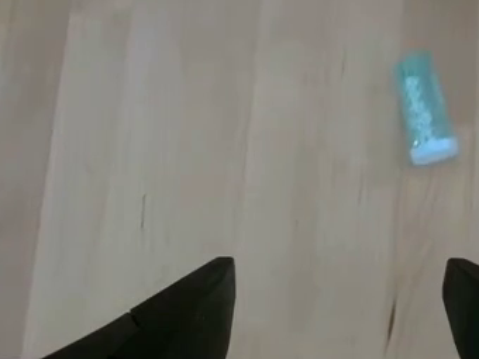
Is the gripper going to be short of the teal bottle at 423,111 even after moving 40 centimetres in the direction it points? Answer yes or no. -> no
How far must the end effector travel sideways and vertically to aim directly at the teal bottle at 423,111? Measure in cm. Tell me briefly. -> The offset is 6.4 centimetres to the right and 1.7 centimetres up.
